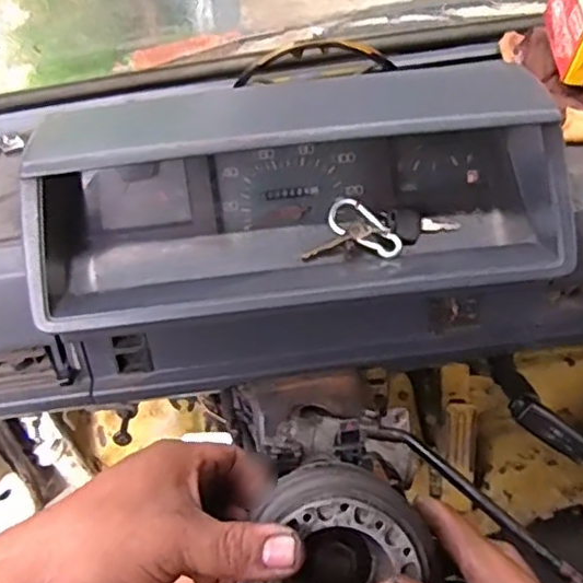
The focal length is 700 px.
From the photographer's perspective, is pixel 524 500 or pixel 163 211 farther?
pixel 524 500

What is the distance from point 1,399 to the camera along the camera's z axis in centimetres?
60.0

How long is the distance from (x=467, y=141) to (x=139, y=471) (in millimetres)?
359

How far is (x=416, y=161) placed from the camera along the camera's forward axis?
55.7 cm

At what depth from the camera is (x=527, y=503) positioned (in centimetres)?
104.4

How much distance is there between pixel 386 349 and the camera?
608 mm

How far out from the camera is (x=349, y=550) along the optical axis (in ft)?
1.22

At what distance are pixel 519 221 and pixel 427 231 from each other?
7.0 centimetres

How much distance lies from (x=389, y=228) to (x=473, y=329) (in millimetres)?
148

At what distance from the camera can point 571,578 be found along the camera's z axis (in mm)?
485

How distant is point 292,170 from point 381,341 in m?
0.17

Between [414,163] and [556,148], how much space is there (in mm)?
115

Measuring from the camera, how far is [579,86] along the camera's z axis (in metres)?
0.57

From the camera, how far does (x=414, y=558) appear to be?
0.34 m

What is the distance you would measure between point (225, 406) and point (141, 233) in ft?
0.81

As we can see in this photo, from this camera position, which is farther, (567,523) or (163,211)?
(567,523)

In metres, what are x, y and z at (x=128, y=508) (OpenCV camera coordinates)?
(-0.078, 0.104, 0.335)

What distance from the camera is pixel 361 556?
0.37m

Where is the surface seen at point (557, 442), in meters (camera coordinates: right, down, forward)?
(0.259, 0.147, 0.679)

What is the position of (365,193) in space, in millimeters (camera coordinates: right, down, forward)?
(60, -79, 562)
